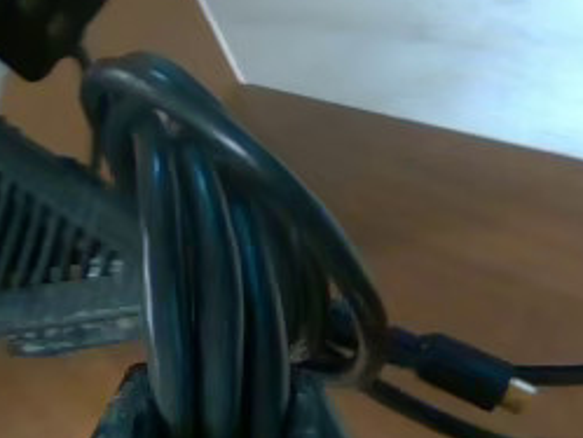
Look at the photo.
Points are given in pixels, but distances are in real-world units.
Tell me the distance between the spot at (373, 256) and the spot at (492, 226).
Answer:
4.5in.
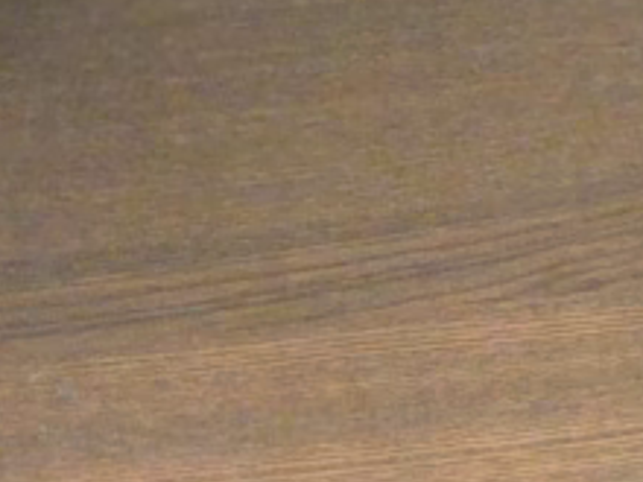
Tell me the distance between the spot at (48, 86) and the spot at (489, 132).
Answer:
7.8in.
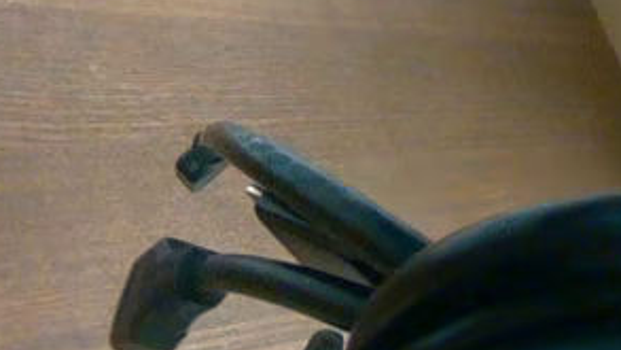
Tell me the distance between the spot at (234, 24) and the spot at (272, 49).
Answer:
1.5in.
